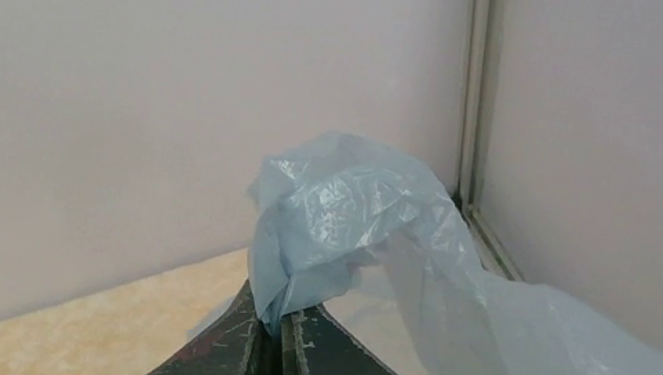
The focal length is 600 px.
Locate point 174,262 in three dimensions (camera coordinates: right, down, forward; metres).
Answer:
(-0.229, 0.109, 0.850)

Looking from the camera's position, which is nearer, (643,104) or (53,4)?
(643,104)

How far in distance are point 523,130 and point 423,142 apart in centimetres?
16.2

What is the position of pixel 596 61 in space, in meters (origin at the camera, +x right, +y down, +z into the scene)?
(0.236, -0.113, 0.549)

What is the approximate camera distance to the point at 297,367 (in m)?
0.08

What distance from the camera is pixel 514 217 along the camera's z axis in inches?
31.37

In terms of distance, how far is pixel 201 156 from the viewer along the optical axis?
74.0 centimetres

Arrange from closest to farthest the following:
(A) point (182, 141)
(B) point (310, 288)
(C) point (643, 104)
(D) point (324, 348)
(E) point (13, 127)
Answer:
(D) point (324, 348) < (B) point (310, 288) < (C) point (643, 104) < (E) point (13, 127) < (A) point (182, 141)

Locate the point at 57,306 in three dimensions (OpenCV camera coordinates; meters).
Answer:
(-0.392, 0.170, 0.823)

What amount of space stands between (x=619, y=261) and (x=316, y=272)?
0.56 meters

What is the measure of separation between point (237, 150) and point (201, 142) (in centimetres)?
4.9

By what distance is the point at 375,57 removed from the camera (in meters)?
0.72

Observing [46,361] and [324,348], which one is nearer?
[324,348]

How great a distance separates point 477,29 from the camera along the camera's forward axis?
71.8 centimetres

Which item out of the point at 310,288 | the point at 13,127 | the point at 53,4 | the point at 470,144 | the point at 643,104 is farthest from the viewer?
the point at 470,144

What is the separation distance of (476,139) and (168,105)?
1.383 feet

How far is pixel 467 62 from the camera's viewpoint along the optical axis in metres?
0.76

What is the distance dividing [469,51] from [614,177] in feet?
0.84

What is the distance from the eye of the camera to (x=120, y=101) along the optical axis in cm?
65.2

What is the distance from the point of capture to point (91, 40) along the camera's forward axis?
1.957 ft

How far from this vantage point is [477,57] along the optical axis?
29.29 inches

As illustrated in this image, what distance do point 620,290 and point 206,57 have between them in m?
0.49

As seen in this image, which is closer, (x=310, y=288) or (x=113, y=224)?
(x=310, y=288)
